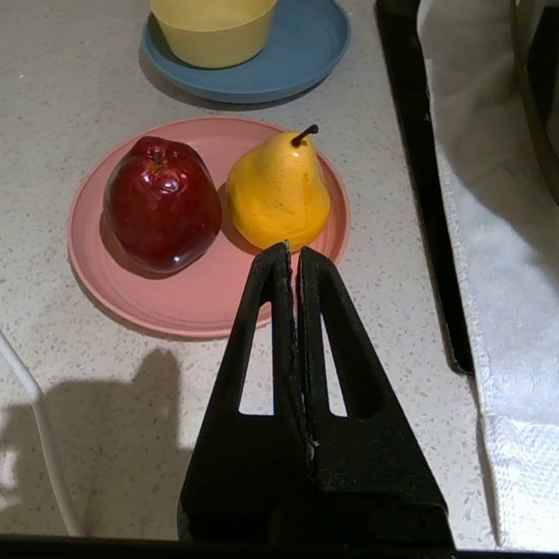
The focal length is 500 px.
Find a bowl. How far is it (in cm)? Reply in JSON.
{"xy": [227, 47], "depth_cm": 43.8}
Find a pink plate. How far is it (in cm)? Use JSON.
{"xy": [183, 303], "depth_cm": 33.5}
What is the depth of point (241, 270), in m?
0.348
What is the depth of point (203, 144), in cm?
41.0
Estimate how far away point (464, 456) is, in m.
0.280
